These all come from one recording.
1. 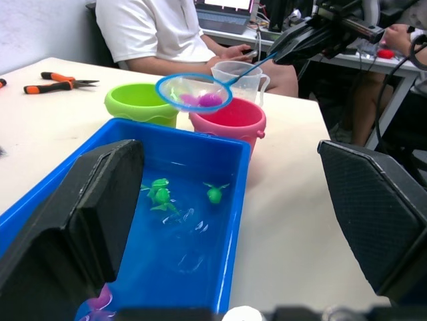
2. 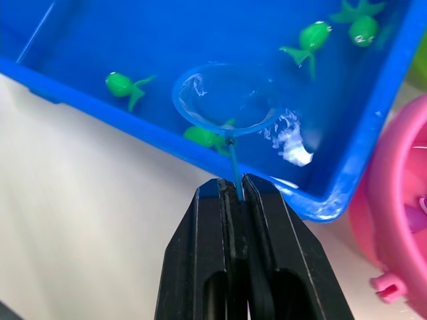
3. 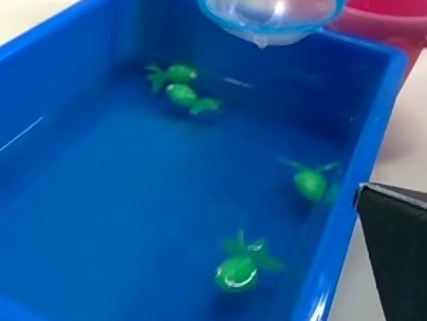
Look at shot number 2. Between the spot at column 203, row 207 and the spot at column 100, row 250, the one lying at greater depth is the spot at column 100, row 250.
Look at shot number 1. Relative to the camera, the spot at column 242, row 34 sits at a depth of 1199 mm.
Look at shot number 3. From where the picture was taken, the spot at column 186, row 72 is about 383 mm away.
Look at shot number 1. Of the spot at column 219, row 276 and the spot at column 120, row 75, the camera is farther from the spot at column 120, row 75.
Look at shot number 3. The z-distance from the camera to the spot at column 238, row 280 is 248 mm.
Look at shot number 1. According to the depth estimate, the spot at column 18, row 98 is 529 mm from the camera.
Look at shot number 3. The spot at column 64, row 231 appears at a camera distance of 264 mm.
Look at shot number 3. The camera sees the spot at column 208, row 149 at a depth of 346 mm.
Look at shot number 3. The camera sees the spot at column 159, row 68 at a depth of 387 mm.
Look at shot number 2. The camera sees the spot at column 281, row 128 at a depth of 190 mm.
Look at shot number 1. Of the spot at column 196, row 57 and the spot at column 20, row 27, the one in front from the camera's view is the spot at column 20, row 27.
